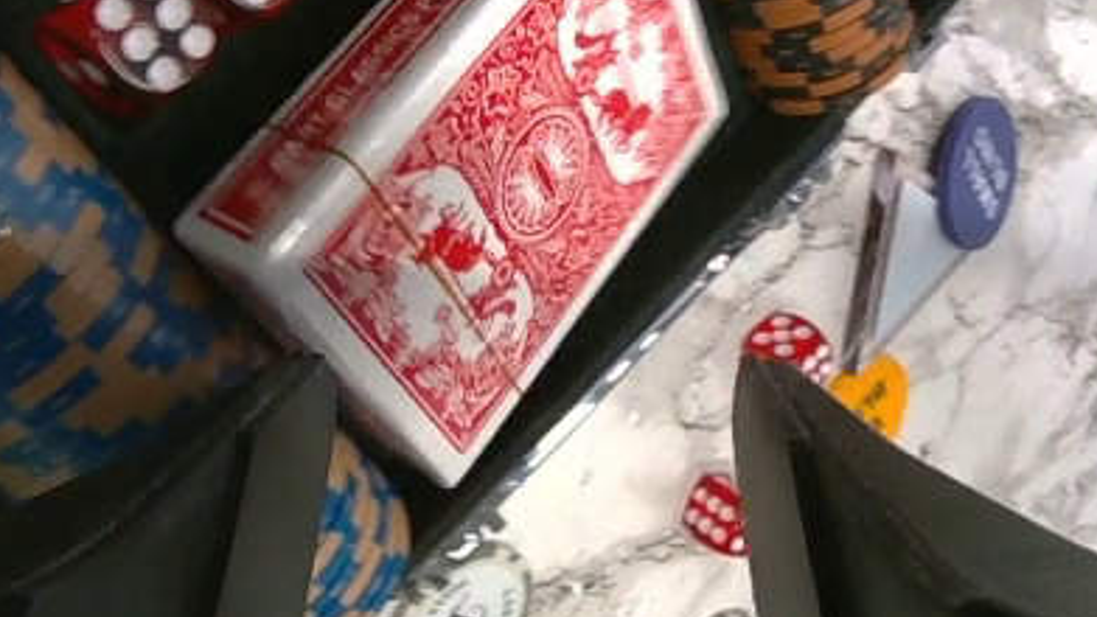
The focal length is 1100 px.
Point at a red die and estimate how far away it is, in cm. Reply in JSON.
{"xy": [714, 509], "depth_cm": 30.4}
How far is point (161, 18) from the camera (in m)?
0.143
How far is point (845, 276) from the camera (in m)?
0.323
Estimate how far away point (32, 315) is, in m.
0.126
